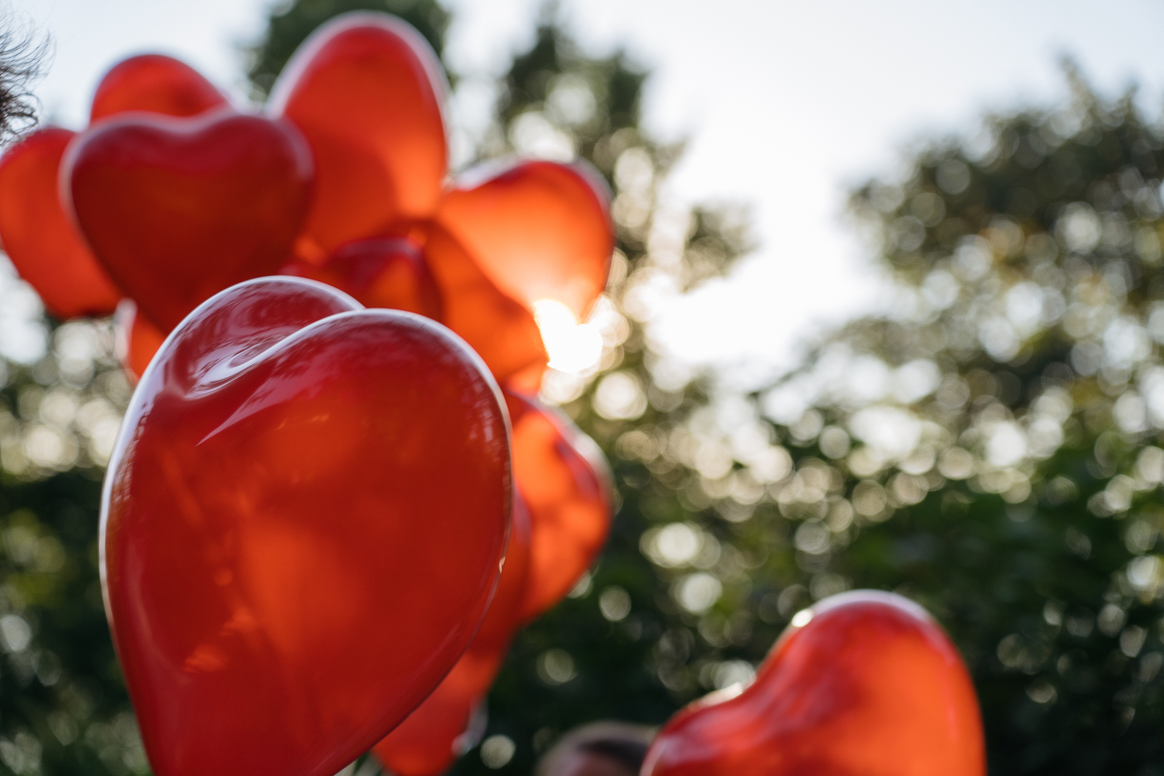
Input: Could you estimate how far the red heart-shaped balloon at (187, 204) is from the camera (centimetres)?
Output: It's roughly 122.4 cm from the lens.
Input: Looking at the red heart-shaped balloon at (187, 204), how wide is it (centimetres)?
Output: The red heart-shaped balloon at (187, 204): about 26.0 cm.
